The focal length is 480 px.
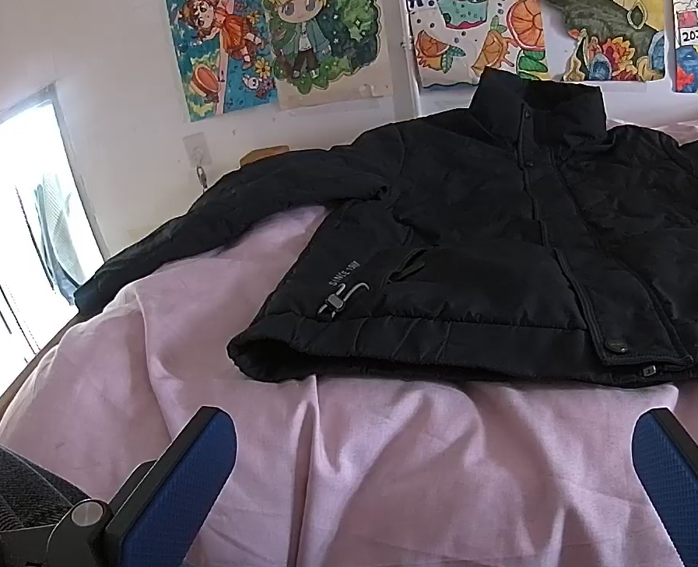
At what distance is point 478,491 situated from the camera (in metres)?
0.193

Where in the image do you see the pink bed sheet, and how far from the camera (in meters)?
(467,489), 0.194 meters

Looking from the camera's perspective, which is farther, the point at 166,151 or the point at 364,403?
the point at 166,151

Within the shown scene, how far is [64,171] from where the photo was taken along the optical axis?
3.932ft

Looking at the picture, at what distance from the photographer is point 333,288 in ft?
0.931

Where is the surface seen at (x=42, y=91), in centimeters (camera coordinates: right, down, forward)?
(-89.0, -51.6, 105.9)

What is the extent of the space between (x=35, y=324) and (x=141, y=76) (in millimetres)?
1080

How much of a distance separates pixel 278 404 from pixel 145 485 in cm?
16.1

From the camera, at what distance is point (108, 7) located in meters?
0.912

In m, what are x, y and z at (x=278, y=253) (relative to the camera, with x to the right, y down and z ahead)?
(-0.064, -0.026, 0.429)

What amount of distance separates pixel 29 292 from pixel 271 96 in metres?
1.205

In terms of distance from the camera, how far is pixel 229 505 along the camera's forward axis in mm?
214

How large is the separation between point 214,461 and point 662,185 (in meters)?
0.625

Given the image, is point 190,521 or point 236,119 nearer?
point 190,521

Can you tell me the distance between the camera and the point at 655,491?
82mm

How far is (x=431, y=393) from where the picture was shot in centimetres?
23.6

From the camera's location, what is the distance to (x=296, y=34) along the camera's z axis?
2.827 feet

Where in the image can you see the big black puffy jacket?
[552,248]
